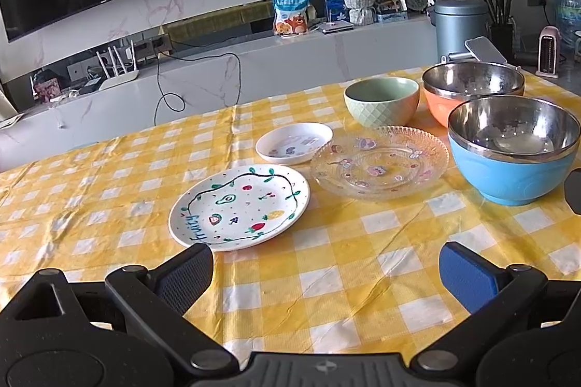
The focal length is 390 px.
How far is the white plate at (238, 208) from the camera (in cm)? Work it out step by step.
True span ≈ 13.9 cm
Edges: (170, 231), (308, 185)
Span in pixels = √((308 - 170)² + (231 - 185)²) = 145 px
Distance = focal length × true span / span in pixels = 390 × 13.9 / 145 = 37.4 cm
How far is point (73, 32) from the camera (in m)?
1.515
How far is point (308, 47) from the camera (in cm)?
158.7
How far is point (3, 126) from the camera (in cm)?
138.9
